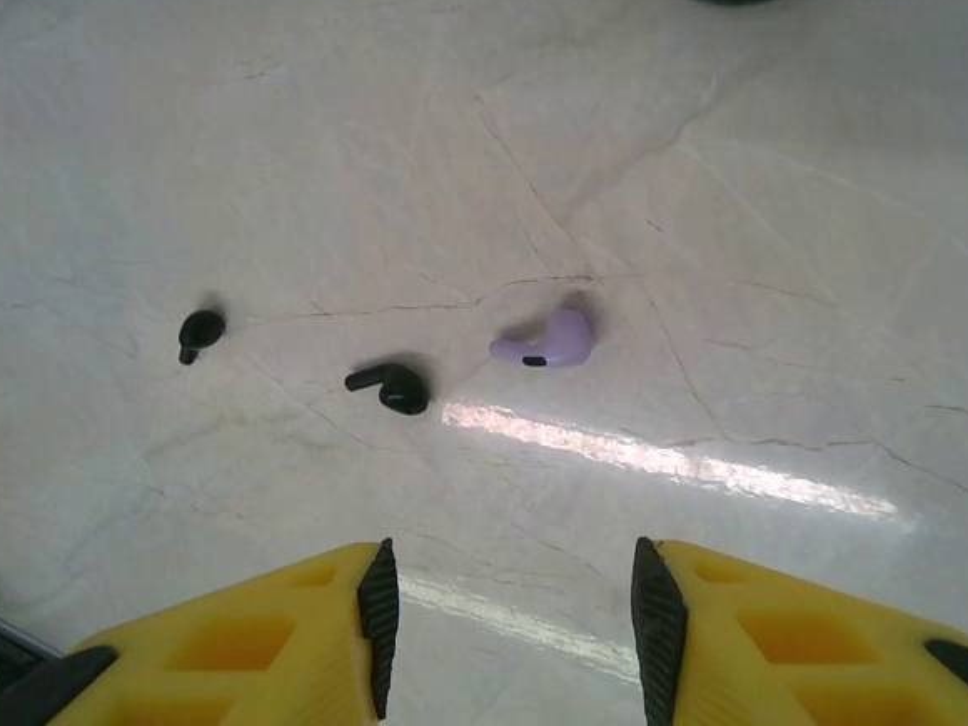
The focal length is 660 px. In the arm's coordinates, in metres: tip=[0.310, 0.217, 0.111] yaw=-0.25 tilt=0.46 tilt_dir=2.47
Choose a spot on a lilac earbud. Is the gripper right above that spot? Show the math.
Lilac earbud: pixel (564, 346)
Where the gripper would land: (659, 363)
Offset right in the picture ≈ -0.024 m
Offset up in the picture ≈ 0.005 m
Picture right, in the arm's axes = (cos(yaw), sin(yaw)) = (cos(-0.25), sin(-0.25)) = (0.969, -0.247)
Picture up, in the arm's axes = (-sin(yaw), cos(yaw)) = (0.247, 0.969)
Move = offset right * picture right + offset up * picture up = -0.024 * (0.969, -0.247) + 0.005 * (0.247, 0.969) = (-0.022, 0.011) m
Target = tip + move = (0.310, 0.217) + (-0.022, 0.011) = (0.288, 0.228) m
Length of the move = sqrt((-0.022)^2 + 0.011^2) = 0.025 m
Lined up (within 0.02 m)? 0.025 >= 0.02, so no
